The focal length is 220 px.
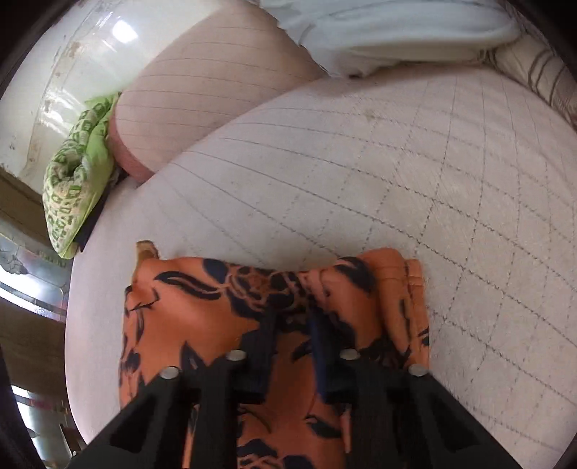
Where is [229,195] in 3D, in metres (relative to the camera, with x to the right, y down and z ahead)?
(-0.063, -0.059, 0.218)

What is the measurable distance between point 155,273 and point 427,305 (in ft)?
0.560

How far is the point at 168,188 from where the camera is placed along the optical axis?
31.3cm

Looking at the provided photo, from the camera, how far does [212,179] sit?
0.249 meters

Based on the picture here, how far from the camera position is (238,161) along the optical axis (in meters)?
0.238

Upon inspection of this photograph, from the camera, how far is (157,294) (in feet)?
0.399

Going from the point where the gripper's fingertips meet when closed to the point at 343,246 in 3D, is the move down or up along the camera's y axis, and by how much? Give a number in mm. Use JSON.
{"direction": "up", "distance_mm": 41}

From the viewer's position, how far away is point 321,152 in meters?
0.184

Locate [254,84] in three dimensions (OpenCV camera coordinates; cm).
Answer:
(-5.9, -27.1, 27.9)

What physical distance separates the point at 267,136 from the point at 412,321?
240mm

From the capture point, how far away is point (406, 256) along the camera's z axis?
0.122 meters

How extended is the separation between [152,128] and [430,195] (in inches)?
18.21

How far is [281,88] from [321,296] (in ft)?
1.115

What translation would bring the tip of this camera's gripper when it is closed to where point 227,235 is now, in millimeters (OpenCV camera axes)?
(-59, -52, 68)

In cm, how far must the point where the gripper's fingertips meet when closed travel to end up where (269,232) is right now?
7.2

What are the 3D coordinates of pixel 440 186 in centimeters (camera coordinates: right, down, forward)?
(10.4, -4.6, 12.3)

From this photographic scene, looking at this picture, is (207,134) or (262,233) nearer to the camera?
(262,233)

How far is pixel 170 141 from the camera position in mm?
347

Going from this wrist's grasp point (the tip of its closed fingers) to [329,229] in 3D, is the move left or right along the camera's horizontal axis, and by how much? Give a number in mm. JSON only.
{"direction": "right", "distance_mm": 26}

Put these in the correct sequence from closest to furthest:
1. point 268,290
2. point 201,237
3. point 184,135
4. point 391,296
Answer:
point 391,296
point 268,290
point 201,237
point 184,135

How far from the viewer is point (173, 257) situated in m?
0.225

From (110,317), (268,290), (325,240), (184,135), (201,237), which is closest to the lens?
(268,290)

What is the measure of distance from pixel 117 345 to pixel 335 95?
17.94 inches

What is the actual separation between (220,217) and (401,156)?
17.4 cm

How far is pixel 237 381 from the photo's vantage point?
6.6 cm

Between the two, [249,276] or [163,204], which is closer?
[249,276]

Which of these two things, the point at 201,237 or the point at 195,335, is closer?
the point at 195,335
